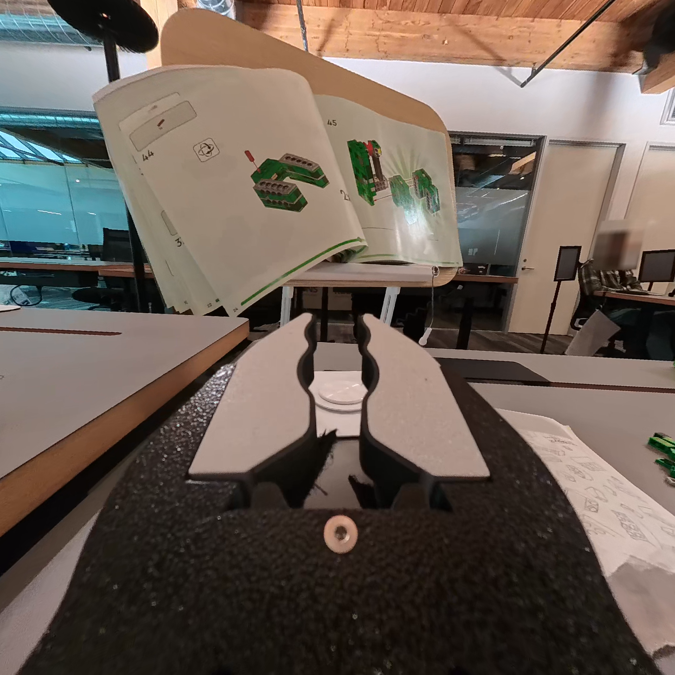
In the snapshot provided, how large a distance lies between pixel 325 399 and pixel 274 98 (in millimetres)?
295

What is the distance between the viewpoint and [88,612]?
44 millimetres

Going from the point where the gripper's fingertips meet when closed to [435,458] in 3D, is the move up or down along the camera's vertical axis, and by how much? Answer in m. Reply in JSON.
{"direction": "down", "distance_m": 0.037}

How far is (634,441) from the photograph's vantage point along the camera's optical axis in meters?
0.308

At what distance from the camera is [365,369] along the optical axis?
0.106 m

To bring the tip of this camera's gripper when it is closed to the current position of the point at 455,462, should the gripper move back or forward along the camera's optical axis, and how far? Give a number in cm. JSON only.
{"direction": "back", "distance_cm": 7.8}

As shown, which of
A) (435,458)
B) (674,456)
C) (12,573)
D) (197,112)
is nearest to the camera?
(435,458)

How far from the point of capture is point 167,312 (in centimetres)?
272.9

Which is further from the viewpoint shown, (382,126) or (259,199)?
(382,126)

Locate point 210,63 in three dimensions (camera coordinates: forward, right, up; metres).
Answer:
(0.238, -0.107, 0.230)

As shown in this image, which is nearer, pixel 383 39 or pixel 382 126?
pixel 382 126

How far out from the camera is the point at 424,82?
321.8cm

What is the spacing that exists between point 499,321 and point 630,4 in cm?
335.9

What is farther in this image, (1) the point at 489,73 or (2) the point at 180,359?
(1) the point at 489,73

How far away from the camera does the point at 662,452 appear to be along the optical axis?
11.48 inches

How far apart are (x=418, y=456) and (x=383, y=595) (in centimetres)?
2.9

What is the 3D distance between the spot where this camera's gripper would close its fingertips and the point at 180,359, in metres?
0.274

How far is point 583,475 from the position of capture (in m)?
0.217

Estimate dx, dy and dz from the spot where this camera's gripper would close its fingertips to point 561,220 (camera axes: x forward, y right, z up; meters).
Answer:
(3.531, 2.908, 1.512)

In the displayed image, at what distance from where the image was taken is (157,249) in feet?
0.732

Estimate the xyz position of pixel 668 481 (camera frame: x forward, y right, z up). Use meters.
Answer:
(0.249, 0.290, -0.126)

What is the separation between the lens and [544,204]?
11.893ft

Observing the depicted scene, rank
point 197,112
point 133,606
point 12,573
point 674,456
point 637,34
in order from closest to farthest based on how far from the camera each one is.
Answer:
point 133,606
point 12,573
point 197,112
point 674,456
point 637,34

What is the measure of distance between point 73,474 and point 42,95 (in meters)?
5.061

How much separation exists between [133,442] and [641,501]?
0.417 meters

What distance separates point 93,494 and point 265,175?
0.267 meters

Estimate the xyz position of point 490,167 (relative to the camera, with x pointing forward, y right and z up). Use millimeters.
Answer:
(3559, 1924, 2141)
